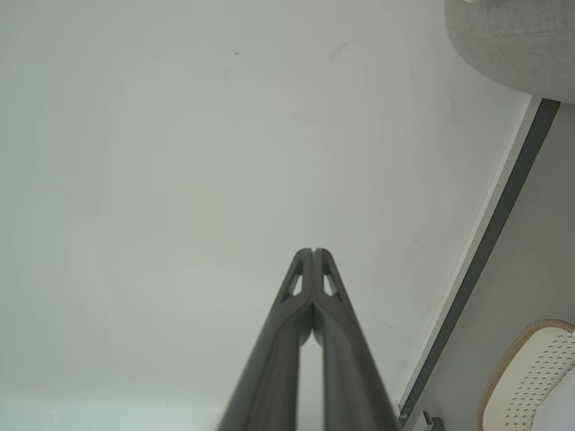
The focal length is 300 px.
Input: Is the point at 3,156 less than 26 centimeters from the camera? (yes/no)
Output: No
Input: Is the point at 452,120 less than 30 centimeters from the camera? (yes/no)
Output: No
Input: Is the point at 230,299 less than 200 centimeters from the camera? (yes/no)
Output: Yes
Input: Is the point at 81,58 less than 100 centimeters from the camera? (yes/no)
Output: Yes
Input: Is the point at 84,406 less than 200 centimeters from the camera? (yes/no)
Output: Yes
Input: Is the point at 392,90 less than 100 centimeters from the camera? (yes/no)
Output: Yes
